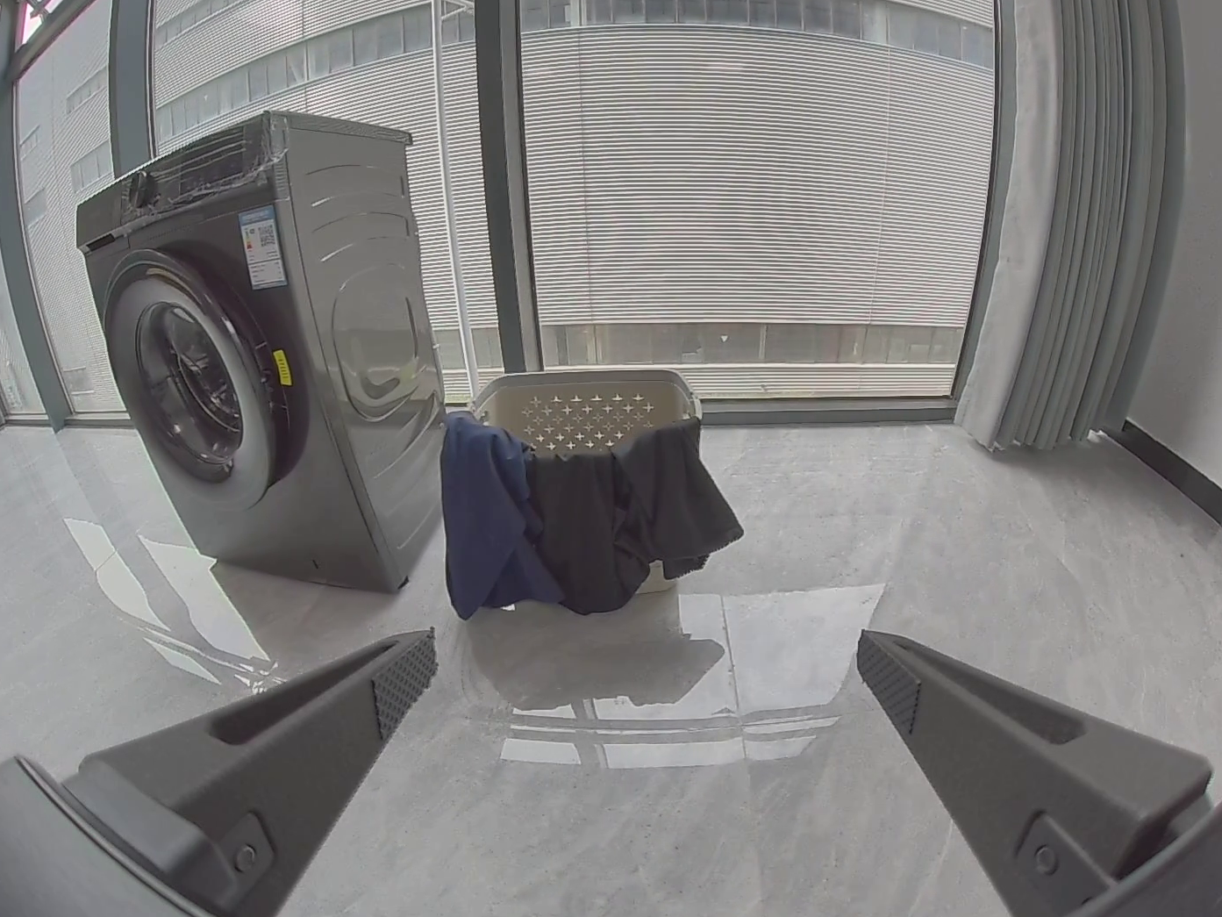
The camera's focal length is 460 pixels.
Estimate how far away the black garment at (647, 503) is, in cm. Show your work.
Real span ≈ 28.4 cm
Edges: (537, 547), (711, 479)
Apparent span = √((711 - 537)² + (547 - 479)²) = 187 px
Depth = focal length × real span / apparent span = 460 × 28.4 / 187 = 69.9 cm
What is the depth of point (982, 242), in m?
1.21
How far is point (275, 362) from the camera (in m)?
0.57
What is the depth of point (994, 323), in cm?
109.6
